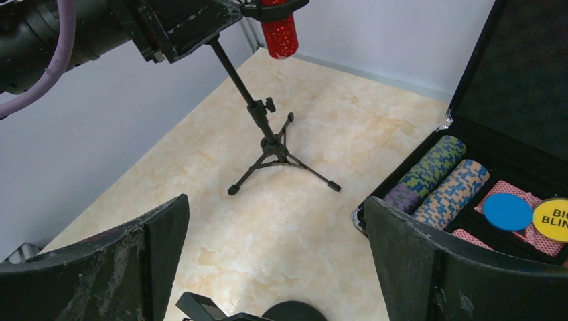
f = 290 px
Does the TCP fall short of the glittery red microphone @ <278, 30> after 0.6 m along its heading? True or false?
False
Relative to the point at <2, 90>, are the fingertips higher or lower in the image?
Lower
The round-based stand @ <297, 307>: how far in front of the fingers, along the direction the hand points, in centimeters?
About 1.9 cm
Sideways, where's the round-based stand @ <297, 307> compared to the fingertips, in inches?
Right 0.8 in
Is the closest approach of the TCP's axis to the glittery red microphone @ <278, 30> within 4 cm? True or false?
True
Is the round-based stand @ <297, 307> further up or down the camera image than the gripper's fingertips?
Down
